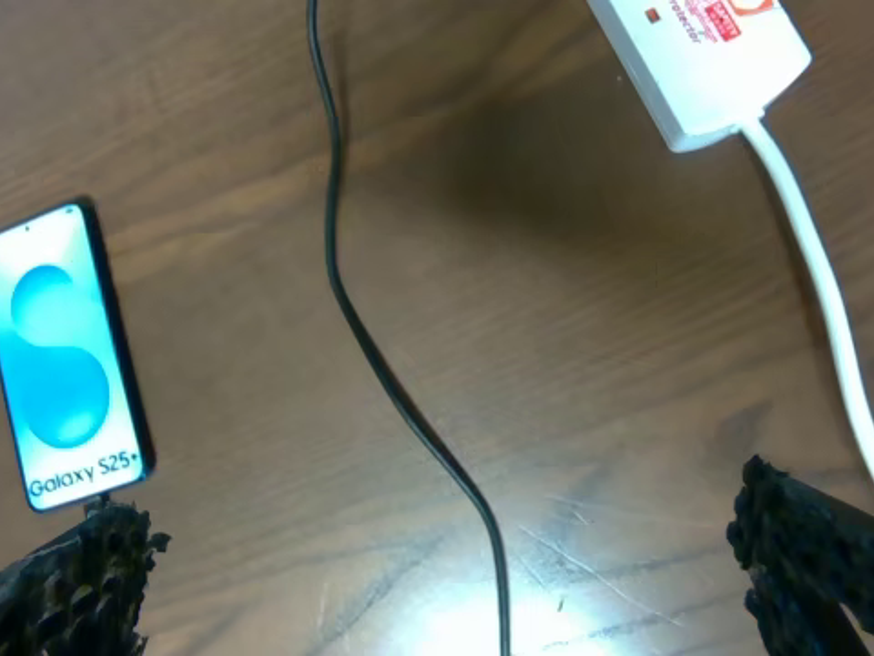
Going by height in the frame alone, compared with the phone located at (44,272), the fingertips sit lower.
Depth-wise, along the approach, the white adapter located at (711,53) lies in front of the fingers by 21.2 centimetres.
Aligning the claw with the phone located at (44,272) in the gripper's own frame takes 20.5 centimetres left and 3.6 centimetres down.
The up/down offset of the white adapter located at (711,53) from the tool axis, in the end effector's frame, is 7.3 centimetres up.
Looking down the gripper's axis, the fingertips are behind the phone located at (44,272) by 23.0 centimetres.
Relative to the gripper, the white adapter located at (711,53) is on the right.
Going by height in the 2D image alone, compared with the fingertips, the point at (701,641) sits lower.
